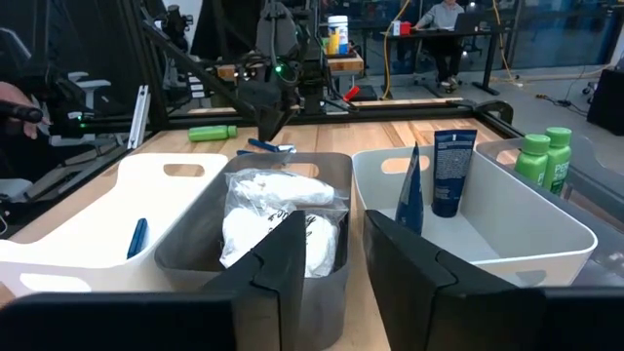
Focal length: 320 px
**Question:** Okay, how far behind point (408, 289) does point (186, 287) sit, in inches? Answer in JSON.
**Answer:** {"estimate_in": 5.8}

**Question:** Please tell me the depth of point (157, 103) as seen from the camera. I need it in inches. Answer in JSON.
**Answer:** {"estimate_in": 28.5}

**Question:** If I'm looking through this camera, how far away is point (623, 220), in inches? Answer in JSON.
**Answer:** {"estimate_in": 13.6}

**Question:** Order point (331, 102) and point (414, 139) by distance to the camera: which is closest? Answer in JSON.
**Answer:** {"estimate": "point (414, 139)"}

**Question:** Estimate the distance from the camera to point (304, 114). I need it in inches. Answer in JSON.
**Answer:** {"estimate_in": 28.7}

